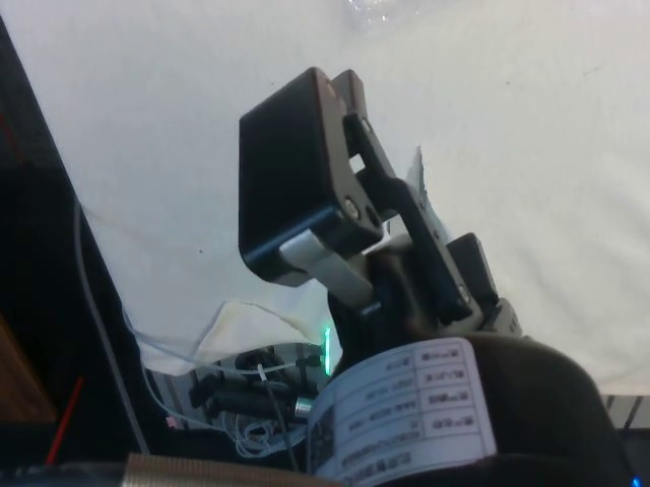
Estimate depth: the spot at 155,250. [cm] 73.5
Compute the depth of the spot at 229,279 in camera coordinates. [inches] 30.0
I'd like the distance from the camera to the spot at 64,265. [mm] 1332
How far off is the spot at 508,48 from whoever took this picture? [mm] 555
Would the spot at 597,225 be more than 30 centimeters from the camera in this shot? Yes
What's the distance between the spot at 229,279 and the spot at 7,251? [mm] 859
